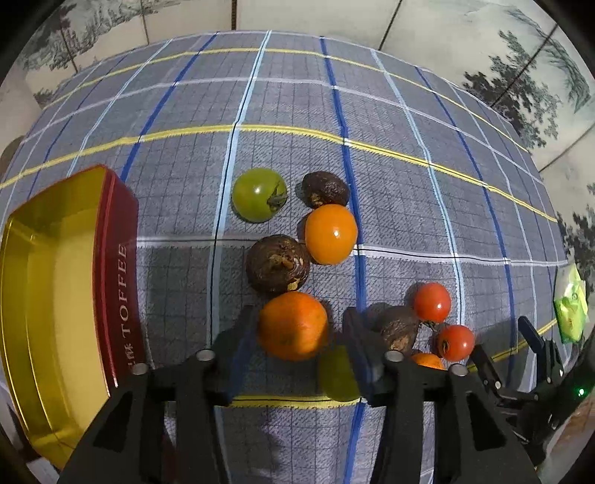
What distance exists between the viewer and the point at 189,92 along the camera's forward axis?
199 mm

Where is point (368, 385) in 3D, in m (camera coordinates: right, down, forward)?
(0.025, 0.047, 0.068)

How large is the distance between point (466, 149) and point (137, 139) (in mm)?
421

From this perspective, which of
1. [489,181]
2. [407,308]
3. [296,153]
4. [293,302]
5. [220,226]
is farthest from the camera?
[489,181]

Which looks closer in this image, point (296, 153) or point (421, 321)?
point (421, 321)

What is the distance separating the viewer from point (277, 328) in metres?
0.108

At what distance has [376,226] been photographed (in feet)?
0.572

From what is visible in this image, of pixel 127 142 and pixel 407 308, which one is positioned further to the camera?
pixel 127 142

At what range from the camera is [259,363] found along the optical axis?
0.133 m

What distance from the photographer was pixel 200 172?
16.8 centimetres

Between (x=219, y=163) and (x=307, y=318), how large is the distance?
14.2cm

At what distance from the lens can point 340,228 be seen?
13.8 cm

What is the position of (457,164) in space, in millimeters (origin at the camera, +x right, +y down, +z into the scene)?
(204, -112, 226)

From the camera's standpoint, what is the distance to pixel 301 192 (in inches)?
6.84

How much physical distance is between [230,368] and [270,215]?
102mm

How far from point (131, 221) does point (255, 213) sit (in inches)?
3.89

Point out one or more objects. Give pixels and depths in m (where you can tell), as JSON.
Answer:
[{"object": "open tin", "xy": [55, 279]}, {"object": "tablecloth", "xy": [409, 156], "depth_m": 0.210}, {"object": "packet", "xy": [570, 308]}]

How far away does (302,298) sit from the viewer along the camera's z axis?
0.383 feet
